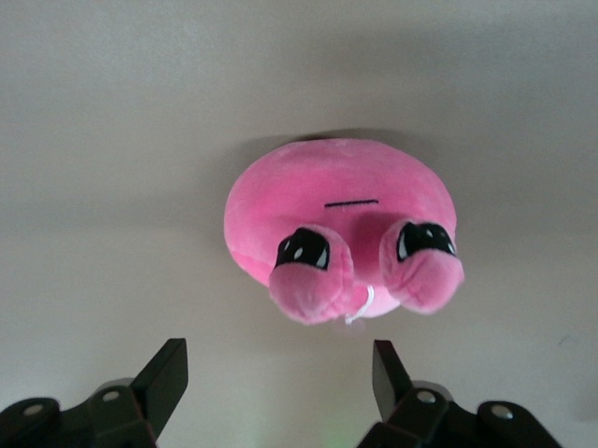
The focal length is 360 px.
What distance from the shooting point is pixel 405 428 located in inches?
3.59

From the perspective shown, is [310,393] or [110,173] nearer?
[110,173]

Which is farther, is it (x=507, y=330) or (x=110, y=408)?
(x=507, y=330)

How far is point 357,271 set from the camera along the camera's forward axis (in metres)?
0.24

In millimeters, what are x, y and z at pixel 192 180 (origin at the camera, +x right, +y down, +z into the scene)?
(-109, -47, 358)

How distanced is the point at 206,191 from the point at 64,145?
136 millimetres

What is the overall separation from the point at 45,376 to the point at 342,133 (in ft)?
1.61

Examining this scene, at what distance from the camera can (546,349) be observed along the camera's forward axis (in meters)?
0.49

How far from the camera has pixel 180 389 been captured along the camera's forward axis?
0.484 ft

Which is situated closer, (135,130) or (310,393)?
(135,130)

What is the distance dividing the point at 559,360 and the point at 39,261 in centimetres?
66.8

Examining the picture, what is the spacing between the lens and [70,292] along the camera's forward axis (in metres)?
0.41

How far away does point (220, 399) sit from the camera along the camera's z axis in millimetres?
507

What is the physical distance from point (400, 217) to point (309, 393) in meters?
0.37

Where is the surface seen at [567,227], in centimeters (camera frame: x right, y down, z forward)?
(29.6, -0.1, 40.0)

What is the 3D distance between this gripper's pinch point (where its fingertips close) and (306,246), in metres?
0.07

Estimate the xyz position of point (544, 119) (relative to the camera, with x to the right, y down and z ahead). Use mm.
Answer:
(233, -104, 345)

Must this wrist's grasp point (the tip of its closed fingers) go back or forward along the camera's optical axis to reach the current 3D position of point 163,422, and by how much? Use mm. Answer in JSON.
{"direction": "back", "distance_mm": 36}

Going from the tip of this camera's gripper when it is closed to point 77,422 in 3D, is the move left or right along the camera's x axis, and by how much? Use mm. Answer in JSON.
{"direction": "left", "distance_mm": 55}

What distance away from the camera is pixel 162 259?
39.8 cm

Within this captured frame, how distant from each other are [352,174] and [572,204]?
0.29 meters

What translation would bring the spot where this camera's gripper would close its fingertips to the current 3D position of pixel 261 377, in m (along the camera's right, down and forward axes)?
(-0.045, 0.141, 0.325)

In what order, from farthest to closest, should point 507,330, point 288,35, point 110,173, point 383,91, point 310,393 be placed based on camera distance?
point 310,393 > point 507,330 > point 110,173 > point 383,91 > point 288,35

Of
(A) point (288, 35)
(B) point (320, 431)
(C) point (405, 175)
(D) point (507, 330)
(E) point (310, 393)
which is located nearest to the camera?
(C) point (405, 175)

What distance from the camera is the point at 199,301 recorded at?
0.43 metres

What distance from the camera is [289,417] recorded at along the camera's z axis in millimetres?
530

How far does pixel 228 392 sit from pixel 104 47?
0.43m
